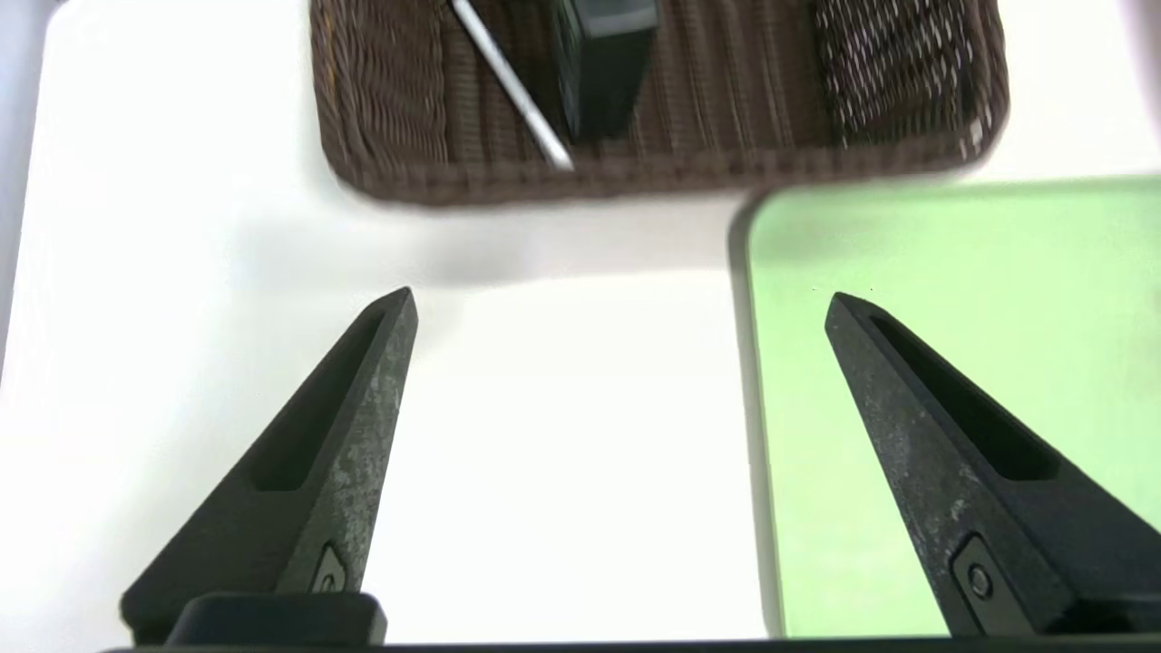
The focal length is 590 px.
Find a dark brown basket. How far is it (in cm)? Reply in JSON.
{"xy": [634, 173], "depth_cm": 24.8}
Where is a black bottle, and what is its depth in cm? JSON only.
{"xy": [602, 64], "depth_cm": 26.3}
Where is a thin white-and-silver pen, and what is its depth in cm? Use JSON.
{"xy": [513, 85], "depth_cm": 35.0}
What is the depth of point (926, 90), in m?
0.274
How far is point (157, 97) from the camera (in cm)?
36.9
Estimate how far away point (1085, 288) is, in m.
0.332
